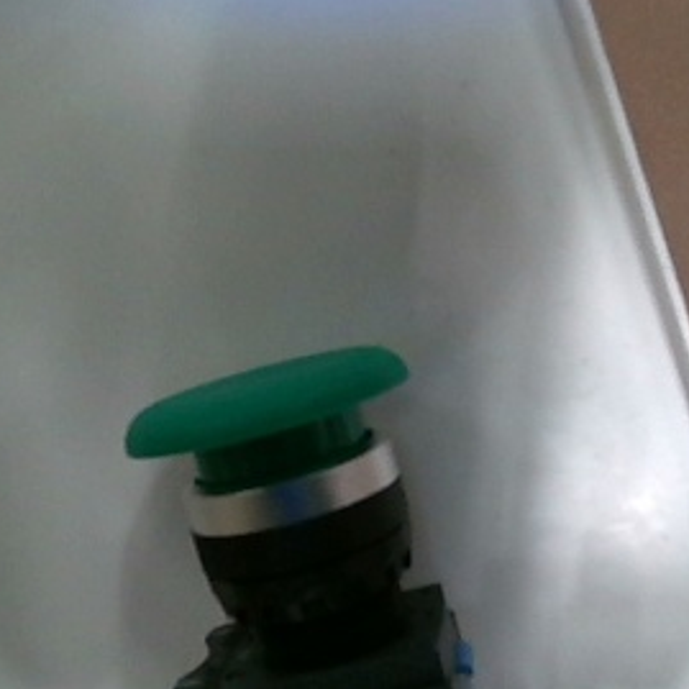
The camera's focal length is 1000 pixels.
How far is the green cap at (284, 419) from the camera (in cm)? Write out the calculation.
Actual size ≈ 3.2 cm
Edge pixels: (145, 458), (379, 394)
Size in pixels = √((379 - 145)² + (458 - 394)²) = 243 px
Distance = focal length · actual size / size in pixels = 1000 · 3.2 / 243 = 13.2 cm
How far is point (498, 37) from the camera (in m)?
0.159
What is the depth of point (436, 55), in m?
0.159
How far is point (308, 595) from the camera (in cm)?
13.0
